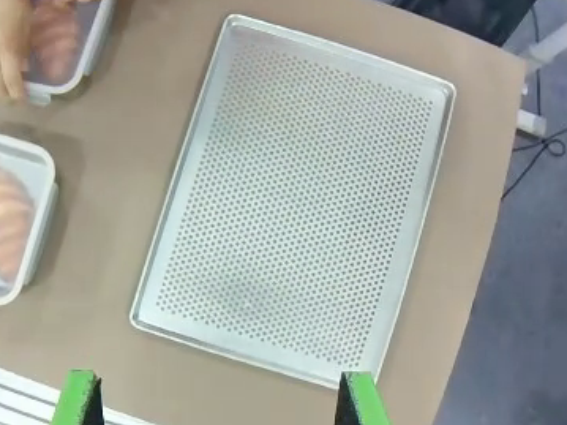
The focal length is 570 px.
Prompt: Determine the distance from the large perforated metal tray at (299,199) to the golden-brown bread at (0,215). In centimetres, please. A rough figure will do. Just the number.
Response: 36

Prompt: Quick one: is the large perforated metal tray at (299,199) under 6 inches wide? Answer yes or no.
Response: No.

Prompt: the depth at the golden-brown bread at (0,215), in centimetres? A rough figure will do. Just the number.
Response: 64

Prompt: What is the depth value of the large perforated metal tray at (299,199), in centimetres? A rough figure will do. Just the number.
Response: 68

